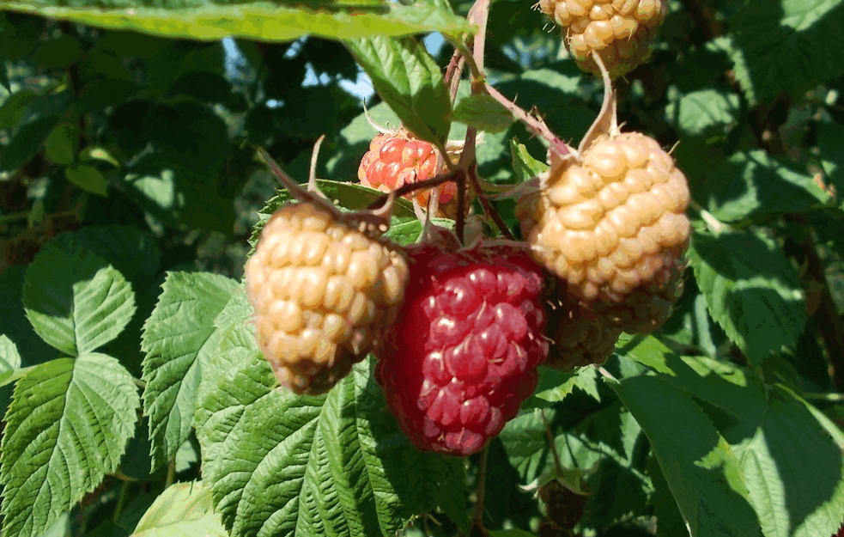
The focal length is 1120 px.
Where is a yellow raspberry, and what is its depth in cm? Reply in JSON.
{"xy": [613, 228], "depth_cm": 12.4}
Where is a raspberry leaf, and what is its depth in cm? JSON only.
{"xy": [179, 355], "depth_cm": 18.5}
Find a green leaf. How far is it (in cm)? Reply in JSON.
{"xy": [312, 458], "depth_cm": 15.1}
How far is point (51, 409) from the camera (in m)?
0.185
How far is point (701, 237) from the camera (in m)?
0.234
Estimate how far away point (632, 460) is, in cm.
23.8
